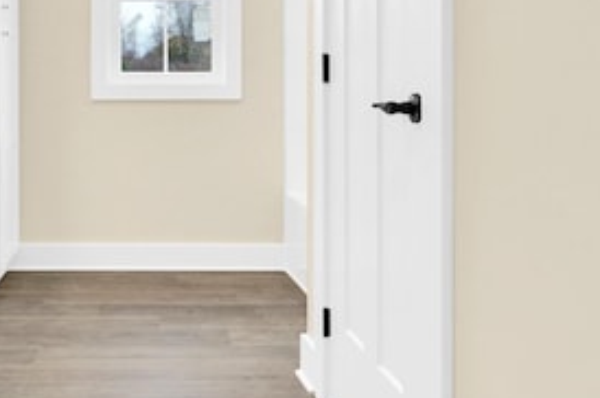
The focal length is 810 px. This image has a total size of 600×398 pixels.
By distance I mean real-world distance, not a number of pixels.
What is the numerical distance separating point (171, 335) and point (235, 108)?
1.73 m

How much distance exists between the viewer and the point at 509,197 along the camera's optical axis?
124cm

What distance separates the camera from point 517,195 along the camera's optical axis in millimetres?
1210

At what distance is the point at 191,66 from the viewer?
4474 millimetres

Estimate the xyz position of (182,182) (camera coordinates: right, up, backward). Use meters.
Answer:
(-0.65, 0.09, -4.42)

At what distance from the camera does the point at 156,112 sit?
4.38m

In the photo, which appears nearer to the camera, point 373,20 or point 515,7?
point 515,7

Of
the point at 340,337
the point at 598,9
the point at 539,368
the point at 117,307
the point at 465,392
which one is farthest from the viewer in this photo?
the point at 117,307

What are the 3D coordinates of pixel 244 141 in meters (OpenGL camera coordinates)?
(-0.31, 0.32, -4.47)

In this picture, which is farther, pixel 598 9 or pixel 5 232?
pixel 5 232

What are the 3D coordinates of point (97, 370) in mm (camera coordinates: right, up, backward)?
(-650, -551, -2578)

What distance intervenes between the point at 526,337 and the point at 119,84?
3463 millimetres

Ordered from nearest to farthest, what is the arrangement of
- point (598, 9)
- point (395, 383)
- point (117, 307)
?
point (598, 9) → point (395, 383) → point (117, 307)

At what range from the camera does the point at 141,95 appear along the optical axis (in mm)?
4338

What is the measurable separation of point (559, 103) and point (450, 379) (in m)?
0.58

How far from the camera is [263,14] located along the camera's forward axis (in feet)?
14.5

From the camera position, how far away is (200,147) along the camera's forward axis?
4433 mm

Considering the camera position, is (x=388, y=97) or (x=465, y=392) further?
(x=388, y=97)

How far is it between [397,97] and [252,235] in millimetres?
2820

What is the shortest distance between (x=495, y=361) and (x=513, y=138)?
34 cm

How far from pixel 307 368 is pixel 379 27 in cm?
114

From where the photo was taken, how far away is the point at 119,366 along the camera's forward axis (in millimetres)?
2635

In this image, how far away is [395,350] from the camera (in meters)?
1.78
